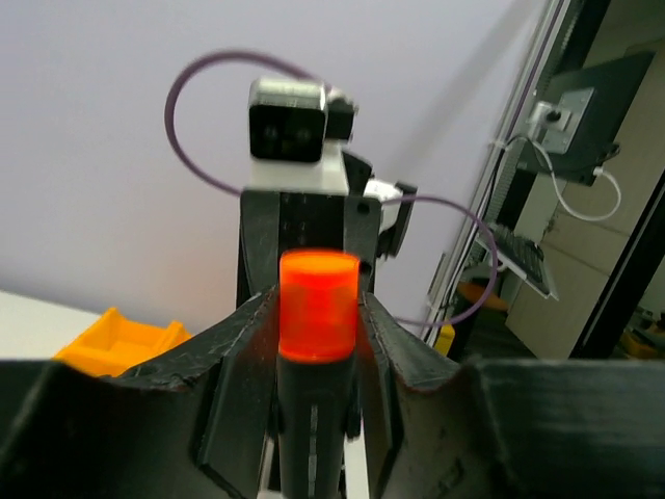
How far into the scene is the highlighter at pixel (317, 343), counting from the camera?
134 millimeters
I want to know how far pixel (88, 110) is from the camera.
757 millimeters
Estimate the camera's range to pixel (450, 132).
783 millimeters
